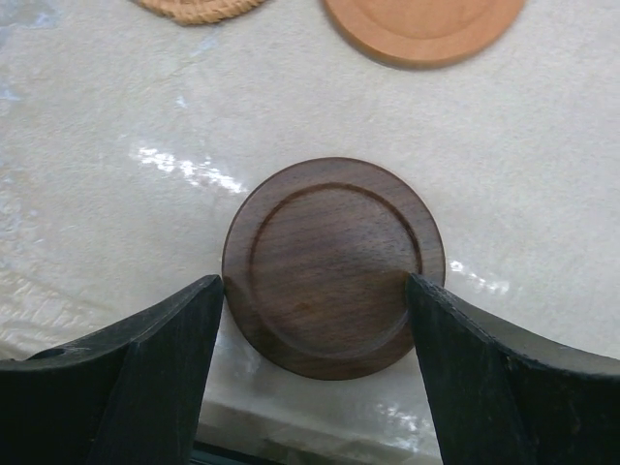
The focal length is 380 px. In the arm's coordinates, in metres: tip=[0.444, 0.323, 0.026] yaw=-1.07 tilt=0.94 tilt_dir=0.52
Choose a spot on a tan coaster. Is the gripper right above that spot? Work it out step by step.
Tan coaster: pixel (188, 16)
Going straight down, the gripper lands at: (314, 284)
Offset right in the image ≈ -0.052 m
Offset up in the image ≈ 0.109 m
Image right, in the arm's axes = (cos(yaw), sin(yaw)) = (cos(-1.07), sin(-1.07)) = (0.480, -0.877)
Image up, in the arm's axes = (-sin(yaw), cos(yaw)) = (0.877, 0.480)
Move = offset right · image right + offset up · image up = -0.052 · (0.480, -0.877) + 0.109 · (0.877, 0.480) = (0.071, 0.098) m
Target = tip + move = (0.444, 0.323) + (0.071, 0.098) = (0.515, 0.421) m
Distance to move = √(0.071² + 0.098²) = 0.121 m
Lined up (within 0.02 m)? 0.121 ≥ 0.02, so no
